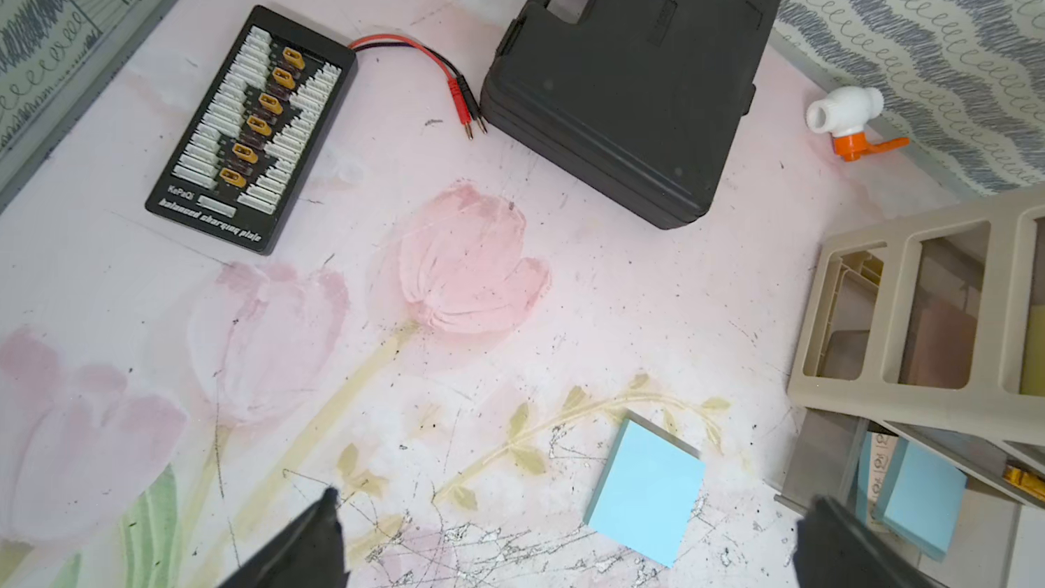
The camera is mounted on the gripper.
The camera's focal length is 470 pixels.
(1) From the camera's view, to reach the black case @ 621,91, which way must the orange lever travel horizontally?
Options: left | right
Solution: left
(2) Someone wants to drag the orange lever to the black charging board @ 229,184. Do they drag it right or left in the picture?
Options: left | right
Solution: left
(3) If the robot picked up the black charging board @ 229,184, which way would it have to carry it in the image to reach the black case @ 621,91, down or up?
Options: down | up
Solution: up
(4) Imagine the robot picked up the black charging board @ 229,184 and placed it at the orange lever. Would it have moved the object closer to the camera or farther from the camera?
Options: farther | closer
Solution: farther
